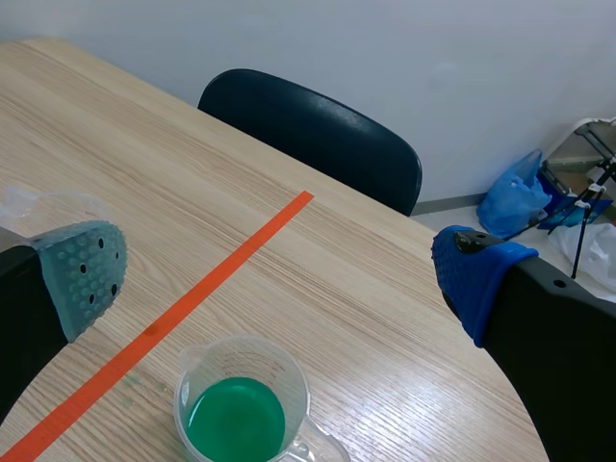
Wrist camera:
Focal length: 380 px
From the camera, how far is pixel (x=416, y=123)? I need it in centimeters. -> 134.1 cm.
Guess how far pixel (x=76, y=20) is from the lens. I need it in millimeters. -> 753 mm.
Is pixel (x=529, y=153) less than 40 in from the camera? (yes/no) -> No.
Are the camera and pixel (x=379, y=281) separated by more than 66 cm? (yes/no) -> No.
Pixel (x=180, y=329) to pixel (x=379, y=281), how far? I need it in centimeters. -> 24.5 cm.
